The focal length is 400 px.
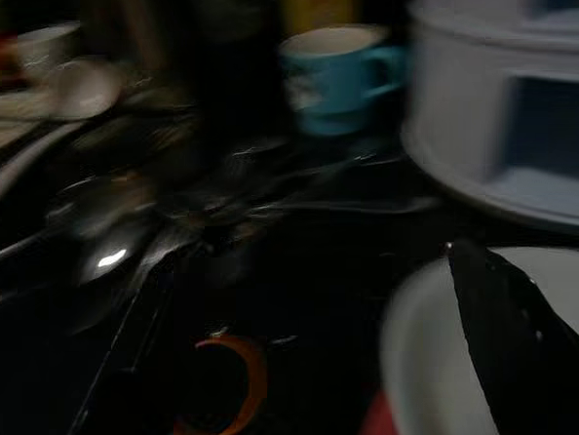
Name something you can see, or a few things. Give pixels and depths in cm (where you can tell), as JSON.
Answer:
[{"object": "white bowl", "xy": [424, 347]}, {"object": "blue mug", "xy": [331, 80], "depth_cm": 34.3}]

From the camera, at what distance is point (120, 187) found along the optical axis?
299 mm

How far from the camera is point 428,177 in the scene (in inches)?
11.74

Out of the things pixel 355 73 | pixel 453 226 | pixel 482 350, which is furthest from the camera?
pixel 355 73

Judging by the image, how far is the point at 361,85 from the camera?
0.346m

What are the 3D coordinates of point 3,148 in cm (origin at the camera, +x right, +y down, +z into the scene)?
(-29.2, -7.1, 40.9)

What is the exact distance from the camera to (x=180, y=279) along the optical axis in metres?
0.083

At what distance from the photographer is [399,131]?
0.357 meters

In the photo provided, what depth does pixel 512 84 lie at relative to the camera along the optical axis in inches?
8.50

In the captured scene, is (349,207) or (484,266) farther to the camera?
(349,207)

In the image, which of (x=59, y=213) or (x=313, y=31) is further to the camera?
(x=313, y=31)

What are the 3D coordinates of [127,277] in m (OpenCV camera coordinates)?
(-0.106, 0.039, 0.261)

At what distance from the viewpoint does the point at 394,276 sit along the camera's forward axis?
0.238 metres

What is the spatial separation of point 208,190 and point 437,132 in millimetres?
180

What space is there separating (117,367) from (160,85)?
39.7cm

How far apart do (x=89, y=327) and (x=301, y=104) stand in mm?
256

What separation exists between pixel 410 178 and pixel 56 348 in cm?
26.2

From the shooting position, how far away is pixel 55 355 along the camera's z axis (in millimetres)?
226
